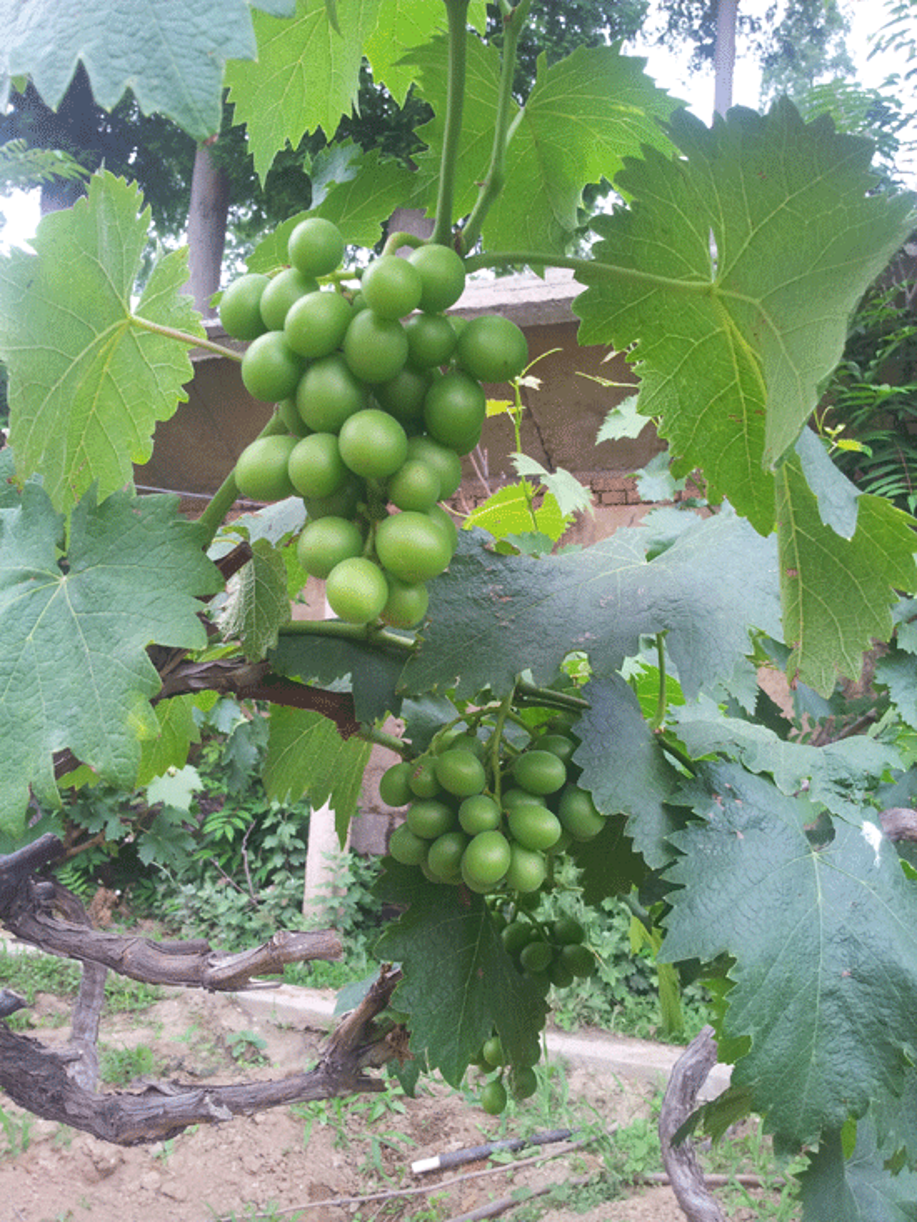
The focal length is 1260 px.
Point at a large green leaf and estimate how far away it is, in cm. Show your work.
Position in the image: (596, 607)
Endpoints: (425, 634), (776, 580)
Size in the image = sqrt((776 - 425)**2 + (634 - 580)**2) = 355 px
Physical size ~ 12.4 cm
Depth = focal length * physical size / size in the image = 1260 * 12.4 / 355 = 44.0 cm
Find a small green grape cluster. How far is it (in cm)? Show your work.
Position in the image: (367, 410)
Endpoints: (327, 220), (384, 621)
Size in the image = sqrt((384 - 327)**2 + (621 - 220)**2) = 405 px
Physical size ~ 11.0 cm
Depth = focal length * physical size / size in the image = 1260 * 11.0 / 405 = 34.2 cm
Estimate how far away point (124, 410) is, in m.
0.429
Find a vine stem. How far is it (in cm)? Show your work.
Position in the image: (187, 337)
Endpoints: (130, 317), (240, 357)
Size in the image = sqrt((240 - 130)**2 + (357 - 317)**2) = 117 px
Physical size ~ 3.7 cm
Depth = focal length * physical size / size in the image = 1260 * 3.7 / 117 = 39.8 cm
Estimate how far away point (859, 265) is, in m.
0.331
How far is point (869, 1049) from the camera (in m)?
0.418
